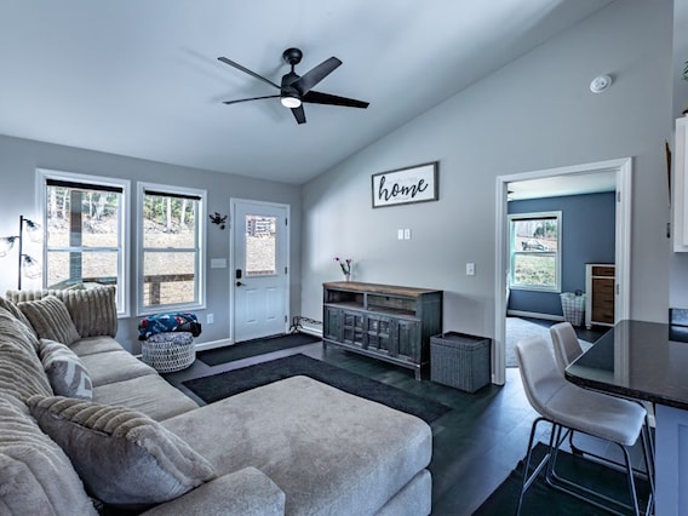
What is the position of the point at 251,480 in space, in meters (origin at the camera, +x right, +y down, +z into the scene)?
(-0.28, 0.67, 1.05)

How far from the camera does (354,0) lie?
2.51 metres

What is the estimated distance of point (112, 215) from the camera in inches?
155

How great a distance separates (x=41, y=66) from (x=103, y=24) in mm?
679

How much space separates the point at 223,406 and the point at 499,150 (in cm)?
337

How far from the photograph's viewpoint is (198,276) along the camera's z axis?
15.1 feet

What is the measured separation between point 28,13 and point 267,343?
13.2 ft

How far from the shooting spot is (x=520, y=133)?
347 cm

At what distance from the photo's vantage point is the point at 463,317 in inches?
151

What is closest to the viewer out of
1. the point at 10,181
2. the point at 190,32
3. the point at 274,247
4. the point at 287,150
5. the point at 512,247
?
the point at 190,32

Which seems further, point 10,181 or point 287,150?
point 287,150

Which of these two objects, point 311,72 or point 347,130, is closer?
point 311,72

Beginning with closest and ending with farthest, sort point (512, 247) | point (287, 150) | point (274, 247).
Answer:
1. point (287, 150)
2. point (274, 247)
3. point (512, 247)

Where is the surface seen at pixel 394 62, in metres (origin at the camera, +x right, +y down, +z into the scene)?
(0.45, -1.79, 3.24)

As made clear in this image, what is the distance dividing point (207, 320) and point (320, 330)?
5.47ft

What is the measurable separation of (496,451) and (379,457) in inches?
54.5

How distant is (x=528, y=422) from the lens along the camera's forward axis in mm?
2780

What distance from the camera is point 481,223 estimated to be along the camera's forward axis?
3.71 metres

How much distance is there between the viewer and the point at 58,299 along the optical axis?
304 centimetres

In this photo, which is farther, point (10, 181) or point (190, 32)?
point (10, 181)

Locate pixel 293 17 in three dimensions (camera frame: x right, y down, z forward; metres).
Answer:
(-0.37, -1.74, 2.54)

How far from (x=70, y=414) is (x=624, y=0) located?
4.35 m

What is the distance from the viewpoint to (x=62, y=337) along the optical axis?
9.11ft
